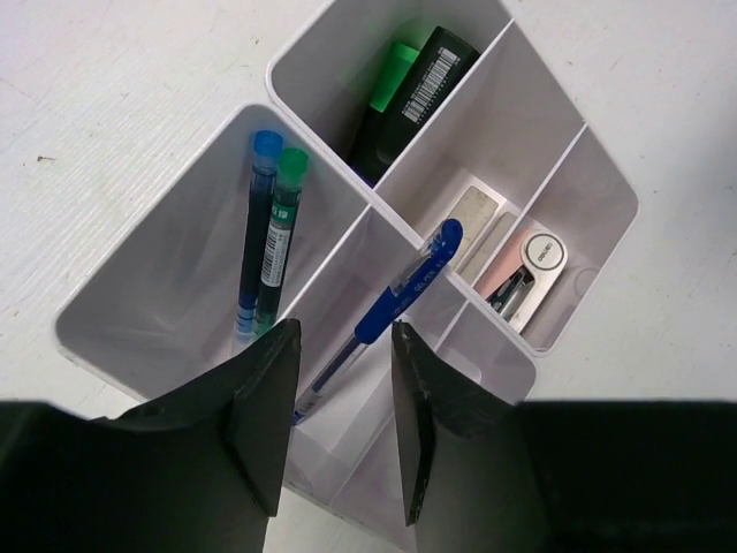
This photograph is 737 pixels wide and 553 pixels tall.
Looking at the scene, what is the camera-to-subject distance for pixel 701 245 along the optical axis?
0.284 meters

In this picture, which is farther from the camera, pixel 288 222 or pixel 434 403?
pixel 288 222

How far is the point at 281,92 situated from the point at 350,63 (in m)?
0.049

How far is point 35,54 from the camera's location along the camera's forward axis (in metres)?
0.283

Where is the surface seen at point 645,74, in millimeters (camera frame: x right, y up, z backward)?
(196, 142, -307)

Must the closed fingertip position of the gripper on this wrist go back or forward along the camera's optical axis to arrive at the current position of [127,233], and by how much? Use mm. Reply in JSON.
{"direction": "back", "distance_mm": 20}

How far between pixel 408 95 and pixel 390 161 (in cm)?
3.1

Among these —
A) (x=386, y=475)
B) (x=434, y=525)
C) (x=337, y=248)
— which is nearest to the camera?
(x=434, y=525)

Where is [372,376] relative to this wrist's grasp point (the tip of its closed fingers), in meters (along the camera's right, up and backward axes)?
(0.013, -0.037, -0.105)

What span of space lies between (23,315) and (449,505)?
0.279 m

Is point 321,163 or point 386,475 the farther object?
point 386,475

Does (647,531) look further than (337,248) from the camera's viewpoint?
No

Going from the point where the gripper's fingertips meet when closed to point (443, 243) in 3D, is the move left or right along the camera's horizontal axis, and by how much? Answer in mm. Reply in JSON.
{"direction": "right", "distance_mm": 33}

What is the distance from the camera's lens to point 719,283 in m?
0.280

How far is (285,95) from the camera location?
0.508 ft

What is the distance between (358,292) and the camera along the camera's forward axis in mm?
259

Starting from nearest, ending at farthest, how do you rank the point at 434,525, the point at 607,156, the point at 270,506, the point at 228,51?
the point at 434,525 < the point at 270,506 < the point at 607,156 < the point at 228,51

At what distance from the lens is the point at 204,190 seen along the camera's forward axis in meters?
0.147

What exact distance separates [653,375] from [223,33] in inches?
13.52

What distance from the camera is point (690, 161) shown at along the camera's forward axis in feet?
0.970

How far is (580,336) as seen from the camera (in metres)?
0.268

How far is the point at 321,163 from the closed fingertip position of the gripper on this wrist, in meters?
0.057

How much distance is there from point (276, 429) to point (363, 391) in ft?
0.465

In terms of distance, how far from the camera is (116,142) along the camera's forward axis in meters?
0.275

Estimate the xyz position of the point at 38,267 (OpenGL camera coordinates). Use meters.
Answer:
(-0.185, 0.007, -0.258)

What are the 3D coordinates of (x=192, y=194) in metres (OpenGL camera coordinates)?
(-0.053, 0.027, -0.143)

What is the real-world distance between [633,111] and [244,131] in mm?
279
